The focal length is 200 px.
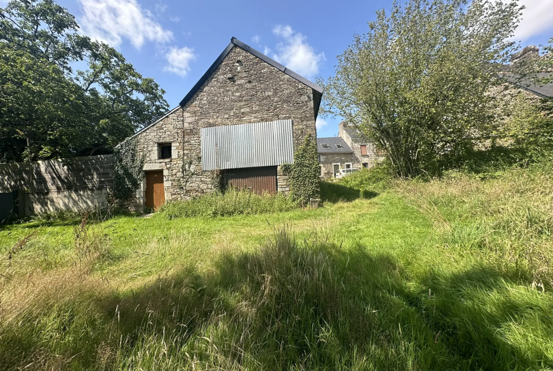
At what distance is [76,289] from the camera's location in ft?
6.10

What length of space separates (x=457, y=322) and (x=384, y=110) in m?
10.7

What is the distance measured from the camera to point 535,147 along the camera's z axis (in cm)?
734

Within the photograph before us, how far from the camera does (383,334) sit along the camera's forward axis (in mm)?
1572

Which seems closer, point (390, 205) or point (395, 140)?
point (390, 205)

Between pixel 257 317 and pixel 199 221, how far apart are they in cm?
583

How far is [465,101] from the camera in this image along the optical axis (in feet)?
28.7

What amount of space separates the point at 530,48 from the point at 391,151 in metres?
14.5

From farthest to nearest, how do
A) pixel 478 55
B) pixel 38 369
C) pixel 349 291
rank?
1. pixel 478 55
2. pixel 349 291
3. pixel 38 369

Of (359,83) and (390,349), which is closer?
(390,349)

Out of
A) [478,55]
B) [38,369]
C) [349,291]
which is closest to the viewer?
[38,369]

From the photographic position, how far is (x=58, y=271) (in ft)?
7.36

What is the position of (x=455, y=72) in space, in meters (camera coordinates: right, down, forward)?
(7.79, -4.91, 8.57)

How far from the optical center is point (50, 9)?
12852mm

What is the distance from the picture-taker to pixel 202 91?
946cm

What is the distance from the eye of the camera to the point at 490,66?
30.0 feet

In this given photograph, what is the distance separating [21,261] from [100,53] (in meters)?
19.1

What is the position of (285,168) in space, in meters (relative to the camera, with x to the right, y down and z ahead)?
(0.39, -0.76, 8.85)

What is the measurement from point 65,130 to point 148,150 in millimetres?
3242

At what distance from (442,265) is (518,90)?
41.2 ft

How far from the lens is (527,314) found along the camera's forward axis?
64.7 inches

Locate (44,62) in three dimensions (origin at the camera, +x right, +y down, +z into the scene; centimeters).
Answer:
(-1216, -646, 1033)
